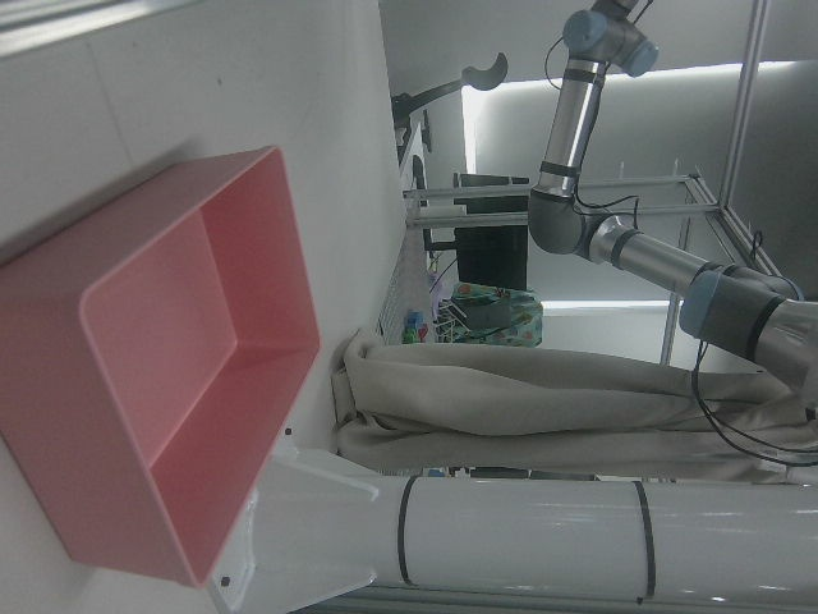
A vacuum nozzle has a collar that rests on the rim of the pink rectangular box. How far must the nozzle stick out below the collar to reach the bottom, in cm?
10
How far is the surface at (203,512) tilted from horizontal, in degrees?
87
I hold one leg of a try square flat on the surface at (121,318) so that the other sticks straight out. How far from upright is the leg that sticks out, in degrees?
1
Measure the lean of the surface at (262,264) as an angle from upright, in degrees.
0
